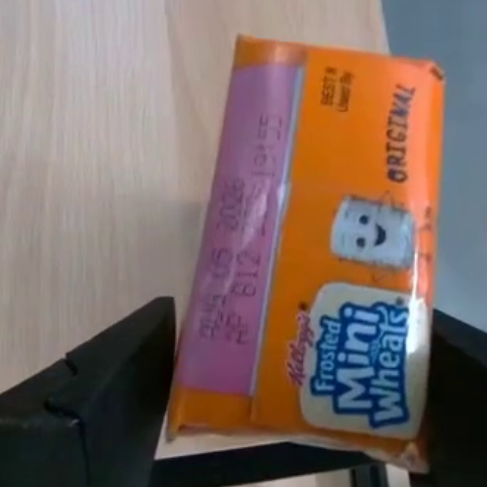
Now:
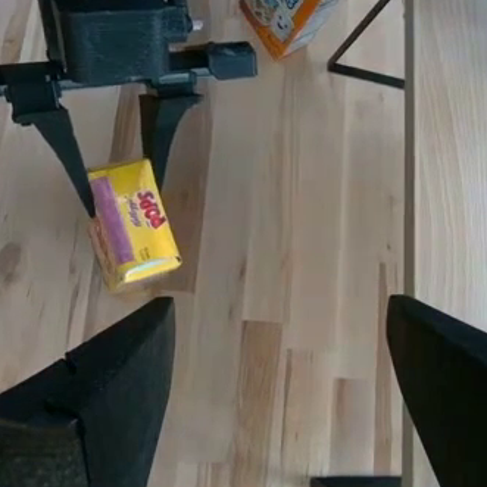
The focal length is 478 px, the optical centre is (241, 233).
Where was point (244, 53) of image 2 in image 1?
moved
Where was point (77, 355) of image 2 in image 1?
on the gripper
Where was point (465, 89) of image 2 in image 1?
out of view
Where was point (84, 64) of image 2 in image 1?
moved
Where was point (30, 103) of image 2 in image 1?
out of view
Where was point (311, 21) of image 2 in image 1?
out of view
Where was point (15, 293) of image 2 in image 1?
out of view
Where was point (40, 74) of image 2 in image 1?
out of view
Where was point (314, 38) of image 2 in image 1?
out of view
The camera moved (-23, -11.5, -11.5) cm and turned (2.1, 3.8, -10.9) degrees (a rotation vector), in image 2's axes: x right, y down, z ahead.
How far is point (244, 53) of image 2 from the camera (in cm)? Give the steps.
Match in image 1: it moved, so can't triangulate
Depth ≈ 28.5 cm
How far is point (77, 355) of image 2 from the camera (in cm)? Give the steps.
Match in image 1: it moves with the camera, so can't triangulate
Depth ≈ 7.6 cm
